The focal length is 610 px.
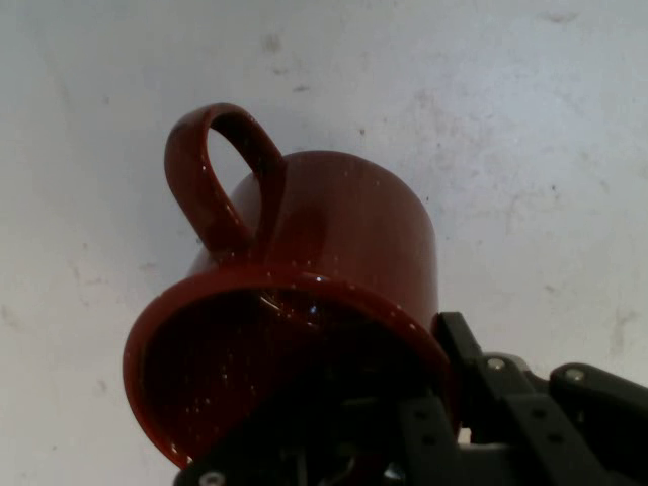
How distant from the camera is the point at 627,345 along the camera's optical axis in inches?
10.77

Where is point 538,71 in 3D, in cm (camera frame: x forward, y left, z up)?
(27.8, -9.6, 7.7)

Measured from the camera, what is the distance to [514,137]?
0.919ft

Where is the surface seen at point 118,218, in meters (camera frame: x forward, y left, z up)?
(0.312, 0.104, 0.012)

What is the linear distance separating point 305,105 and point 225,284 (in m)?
0.18

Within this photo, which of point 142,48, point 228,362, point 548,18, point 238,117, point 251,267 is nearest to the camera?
point 251,267

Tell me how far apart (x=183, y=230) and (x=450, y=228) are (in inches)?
5.14

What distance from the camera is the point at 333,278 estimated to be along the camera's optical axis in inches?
5.23

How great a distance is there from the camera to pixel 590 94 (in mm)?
275

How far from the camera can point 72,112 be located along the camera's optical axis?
0.32 metres

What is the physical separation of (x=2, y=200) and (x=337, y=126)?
0.18 meters

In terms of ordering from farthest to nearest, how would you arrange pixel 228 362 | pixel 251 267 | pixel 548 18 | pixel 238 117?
1. pixel 548 18
2. pixel 228 362
3. pixel 238 117
4. pixel 251 267

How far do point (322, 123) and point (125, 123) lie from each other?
0.10 meters

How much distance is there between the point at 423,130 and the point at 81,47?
7.00 inches

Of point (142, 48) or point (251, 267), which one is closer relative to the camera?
point (251, 267)

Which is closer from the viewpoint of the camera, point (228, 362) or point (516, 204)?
point (228, 362)

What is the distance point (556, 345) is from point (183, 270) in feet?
0.59

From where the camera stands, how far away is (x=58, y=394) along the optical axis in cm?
31.9

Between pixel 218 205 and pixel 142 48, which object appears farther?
pixel 142 48

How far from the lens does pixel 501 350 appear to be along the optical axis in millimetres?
282

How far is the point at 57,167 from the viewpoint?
0.32 m

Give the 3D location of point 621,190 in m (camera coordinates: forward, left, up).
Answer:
(0.273, -0.131, 0.023)

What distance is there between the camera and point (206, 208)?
139 mm
